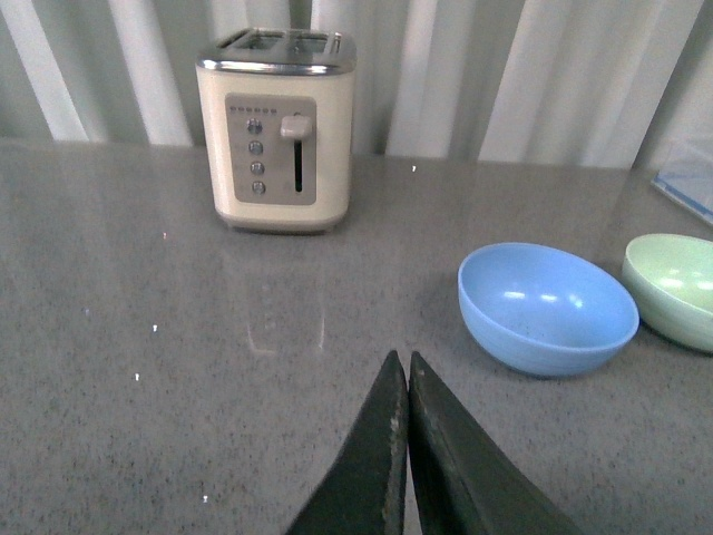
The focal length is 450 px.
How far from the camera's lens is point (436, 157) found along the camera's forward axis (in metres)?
0.73

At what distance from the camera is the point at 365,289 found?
424 mm

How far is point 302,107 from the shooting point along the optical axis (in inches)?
15.97

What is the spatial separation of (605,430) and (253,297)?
29.7cm

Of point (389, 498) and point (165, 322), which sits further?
point (165, 322)

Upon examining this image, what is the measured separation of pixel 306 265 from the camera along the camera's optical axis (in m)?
0.45

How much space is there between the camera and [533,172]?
70.4cm

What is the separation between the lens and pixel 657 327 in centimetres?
37.1

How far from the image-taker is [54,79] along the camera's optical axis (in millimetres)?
654

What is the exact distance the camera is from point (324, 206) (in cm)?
46.9

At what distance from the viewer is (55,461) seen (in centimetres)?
26.6

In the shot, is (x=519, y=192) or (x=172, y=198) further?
(x=519, y=192)

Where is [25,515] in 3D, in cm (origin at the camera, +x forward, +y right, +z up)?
(24.0, -18.0, -13.1)

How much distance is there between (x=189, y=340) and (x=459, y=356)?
0.22 m

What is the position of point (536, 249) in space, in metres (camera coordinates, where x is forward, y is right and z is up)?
(0.395, 0.160, 0.022)

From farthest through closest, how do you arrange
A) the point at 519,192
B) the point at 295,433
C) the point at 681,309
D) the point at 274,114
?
the point at 519,192
the point at 274,114
the point at 681,309
the point at 295,433

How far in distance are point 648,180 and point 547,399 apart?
553 millimetres

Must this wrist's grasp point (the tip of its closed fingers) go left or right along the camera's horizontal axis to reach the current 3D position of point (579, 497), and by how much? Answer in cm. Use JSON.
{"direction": "right", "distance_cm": 12.5}

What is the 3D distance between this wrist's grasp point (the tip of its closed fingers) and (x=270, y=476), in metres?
0.20

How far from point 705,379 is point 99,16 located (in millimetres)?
836

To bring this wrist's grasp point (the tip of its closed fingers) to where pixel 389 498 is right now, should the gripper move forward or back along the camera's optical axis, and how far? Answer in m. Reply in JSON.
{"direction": "back", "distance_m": 0.041}

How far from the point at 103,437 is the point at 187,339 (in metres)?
0.10

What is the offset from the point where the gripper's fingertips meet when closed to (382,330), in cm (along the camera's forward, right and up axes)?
(27.5, 1.4, -2.6)

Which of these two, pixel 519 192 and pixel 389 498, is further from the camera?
pixel 519 192

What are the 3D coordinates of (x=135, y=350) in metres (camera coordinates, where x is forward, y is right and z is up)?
(0.344, -0.172, -0.060)

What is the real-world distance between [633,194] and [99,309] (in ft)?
2.30

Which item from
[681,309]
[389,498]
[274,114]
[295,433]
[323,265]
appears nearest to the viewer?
[389,498]
